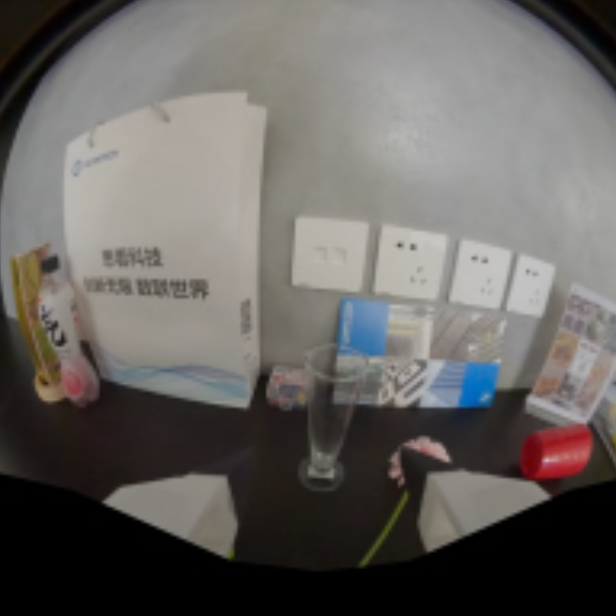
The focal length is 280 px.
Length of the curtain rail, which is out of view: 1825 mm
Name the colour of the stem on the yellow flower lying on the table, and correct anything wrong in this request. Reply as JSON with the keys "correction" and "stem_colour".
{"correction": "The flower is pink, not yellow.", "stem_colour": "green"}

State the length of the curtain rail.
The curtain rail is 1825 mm long.

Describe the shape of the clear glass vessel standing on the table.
It is a tall, slender vessel that flares toward the top and stands on a round foot.

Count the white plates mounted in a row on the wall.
There are four white plates on the wall.

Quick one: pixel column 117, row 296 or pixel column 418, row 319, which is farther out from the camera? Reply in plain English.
pixel column 418, row 319

